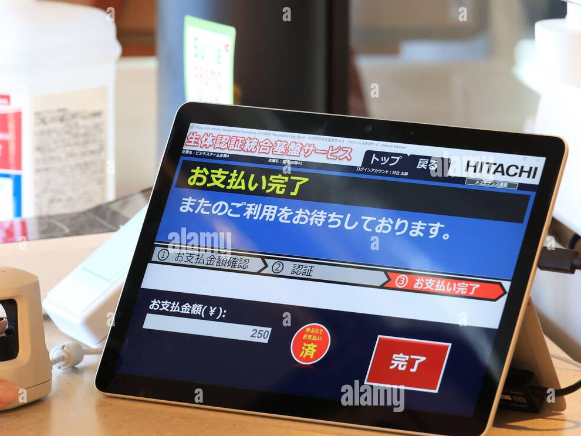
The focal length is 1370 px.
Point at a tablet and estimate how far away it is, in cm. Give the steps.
Position in the image: (332, 270)
Edge pixels: (122, 293), (542, 240)
Size in pixels = sqrt((542 - 122)**2 + (293 - 240)**2) = 423 px
Real size ~ 25.7 cm
Distance = focal length * real size / size in pixels = 1370 * 25.7 / 423 = 83.2 cm
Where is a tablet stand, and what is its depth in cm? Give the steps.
Position in the image: (536, 354)
Edge pixels: (528, 298), (553, 409)
Size in pixels = sqrt((553 - 528)**2 + (409 - 298)**2) = 114 px
Real size ~ 6.9 cm
Distance = focal length * real size / size in pixels = 1370 * 6.9 / 114 = 82.9 cm
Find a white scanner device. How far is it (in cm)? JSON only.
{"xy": [18, 337], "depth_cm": 85.3}
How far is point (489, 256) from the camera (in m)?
0.816
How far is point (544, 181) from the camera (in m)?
0.815
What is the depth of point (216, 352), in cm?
84.3
